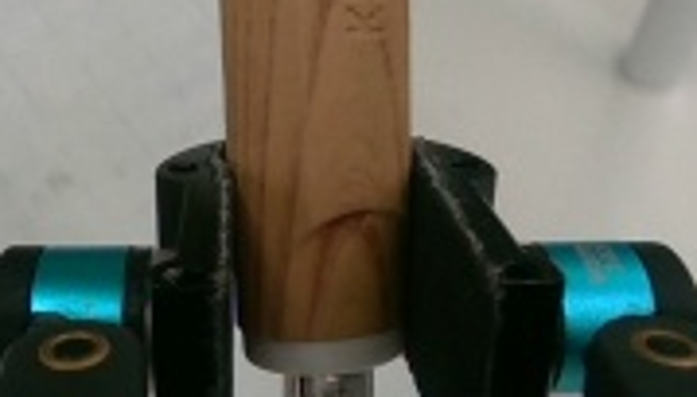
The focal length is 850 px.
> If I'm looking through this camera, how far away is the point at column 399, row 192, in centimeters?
9.8 cm
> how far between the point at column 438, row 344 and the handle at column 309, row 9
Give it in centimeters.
3.8 cm
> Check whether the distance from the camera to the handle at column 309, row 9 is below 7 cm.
no
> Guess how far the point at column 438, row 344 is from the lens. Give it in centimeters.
9.1 cm
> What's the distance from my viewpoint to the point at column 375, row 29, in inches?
3.7 in
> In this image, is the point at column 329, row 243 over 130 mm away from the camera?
no
